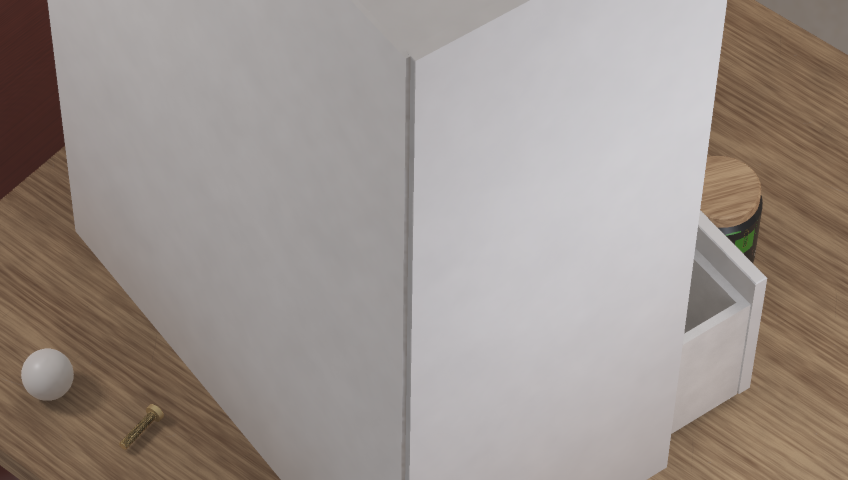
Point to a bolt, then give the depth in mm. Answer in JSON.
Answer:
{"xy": [142, 425], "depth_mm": 2562}

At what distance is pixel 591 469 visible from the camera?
2.47m

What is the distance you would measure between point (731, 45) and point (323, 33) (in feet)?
2.90

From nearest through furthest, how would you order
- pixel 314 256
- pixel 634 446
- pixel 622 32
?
1. pixel 622 32
2. pixel 314 256
3. pixel 634 446

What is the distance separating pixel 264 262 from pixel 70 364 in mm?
311

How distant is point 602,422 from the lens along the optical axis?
2.43m

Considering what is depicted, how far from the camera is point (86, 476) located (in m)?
2.54

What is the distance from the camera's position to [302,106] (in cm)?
212.0

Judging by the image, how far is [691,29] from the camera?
2.11m

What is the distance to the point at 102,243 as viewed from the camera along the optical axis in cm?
265.1

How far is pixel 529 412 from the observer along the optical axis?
2.34 m

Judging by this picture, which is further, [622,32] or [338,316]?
[338,316]

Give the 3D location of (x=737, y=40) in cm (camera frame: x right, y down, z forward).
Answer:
(28.4, -18.1, 284.6)

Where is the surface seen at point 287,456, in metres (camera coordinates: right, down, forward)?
(-0.109, 0.173, 2.501)

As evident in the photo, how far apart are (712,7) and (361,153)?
25.8 cm

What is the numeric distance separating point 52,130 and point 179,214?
0.68 meters

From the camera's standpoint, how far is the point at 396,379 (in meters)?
2.21

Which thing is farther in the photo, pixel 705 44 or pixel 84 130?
pixel 84 130
